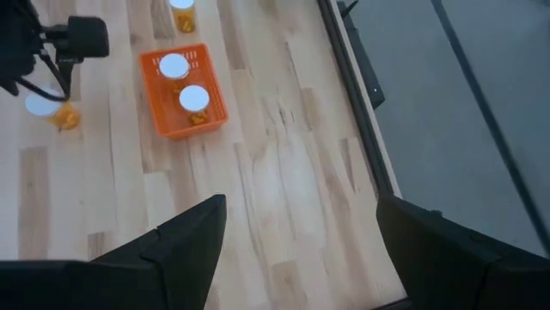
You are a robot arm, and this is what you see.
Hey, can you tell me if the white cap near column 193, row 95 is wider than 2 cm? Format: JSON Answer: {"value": true}
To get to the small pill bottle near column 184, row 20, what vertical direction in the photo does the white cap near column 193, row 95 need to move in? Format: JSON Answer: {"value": "up"}
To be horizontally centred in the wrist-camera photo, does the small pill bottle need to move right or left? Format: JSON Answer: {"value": "right"}
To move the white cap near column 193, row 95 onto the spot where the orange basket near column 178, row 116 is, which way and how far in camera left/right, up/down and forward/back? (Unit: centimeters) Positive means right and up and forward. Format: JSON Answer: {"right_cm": -4.4, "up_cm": -2.6, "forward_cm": 5.6}
